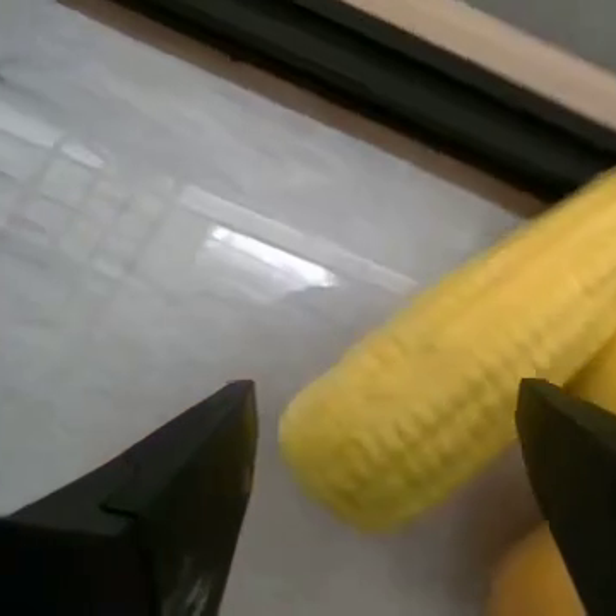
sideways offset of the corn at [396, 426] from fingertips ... 0.003 m to the right
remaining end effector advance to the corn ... 0.006 m
